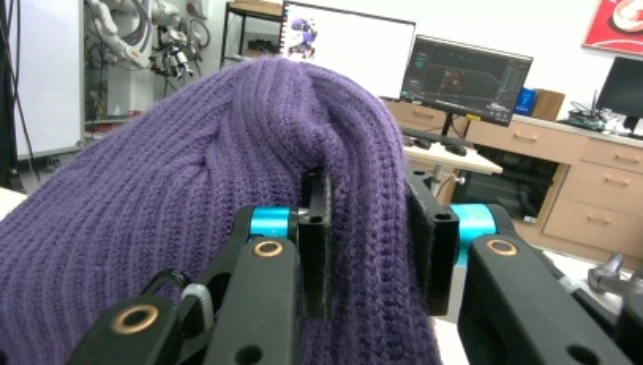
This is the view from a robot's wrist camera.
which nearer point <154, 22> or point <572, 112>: point <572, 112>
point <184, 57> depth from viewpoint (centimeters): 276
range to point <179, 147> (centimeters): 12
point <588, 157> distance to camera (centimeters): 218
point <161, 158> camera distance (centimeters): 12
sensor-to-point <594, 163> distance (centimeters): 218
